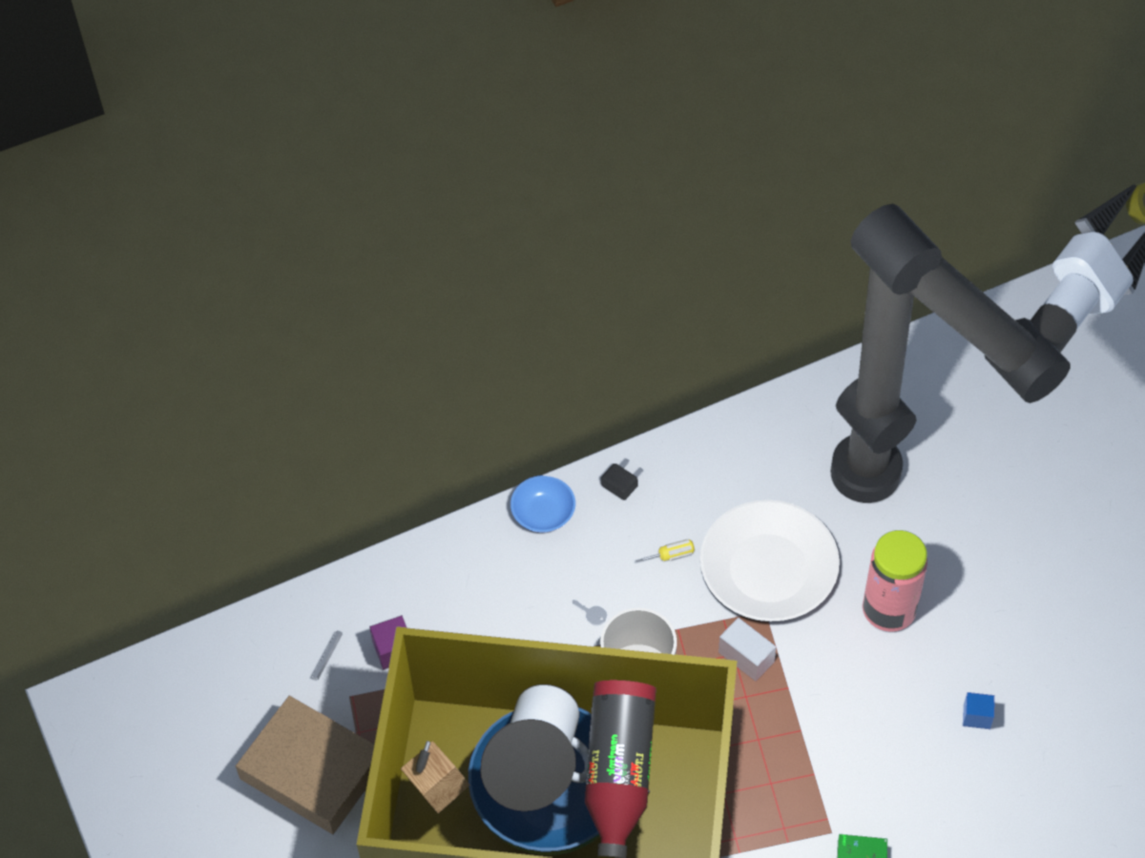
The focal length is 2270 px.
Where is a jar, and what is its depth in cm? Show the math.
Position in the image: (895, 581)
Edges: (867, 575), (922, 586)
Apparent size = √((922 - 867)² + (586 - 575)²) = 56 px
Physical size ≈ 6.4 cm
Distance = focal length × physical size / apparent size = 2270 × 6.4 / 56 = 259.4 cm
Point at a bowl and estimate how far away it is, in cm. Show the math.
Position in the image: (543, 503)
Edges: (510, 503), (574, 503)
Apparent size = 574 - 510 = 64 px
Physical size ≈ 7.9 cm
Distance = focal length × physical size / apparent size = 2270 × 7.9 / 64 = 280.2 cm
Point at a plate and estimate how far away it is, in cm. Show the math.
Position in the image: (769, 560)
Edges: (700, 560), (838, 560)
Apparent size = 838 - 700 = 138 px
Physical size ≈ 16.5 cm
Distance = focal length × physical size / apparent size = 2270 × 16.5 / 138 = 271.4 cm
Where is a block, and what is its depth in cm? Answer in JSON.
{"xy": [978, 710], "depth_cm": 261.2}
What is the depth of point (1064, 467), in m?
2.825
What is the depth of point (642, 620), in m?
2.644
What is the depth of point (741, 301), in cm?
382.7
